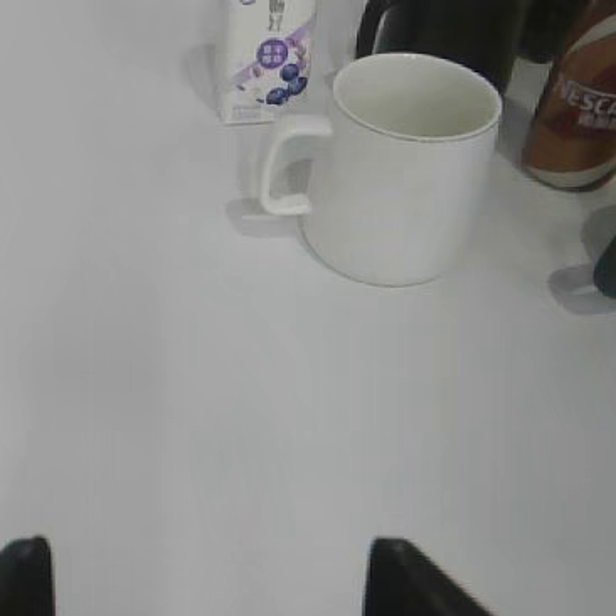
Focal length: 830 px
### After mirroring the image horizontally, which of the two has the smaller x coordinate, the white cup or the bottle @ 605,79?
the bottle

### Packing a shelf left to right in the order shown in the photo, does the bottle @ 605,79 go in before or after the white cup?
after

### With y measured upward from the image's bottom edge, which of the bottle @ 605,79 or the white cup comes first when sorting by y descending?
the bottle

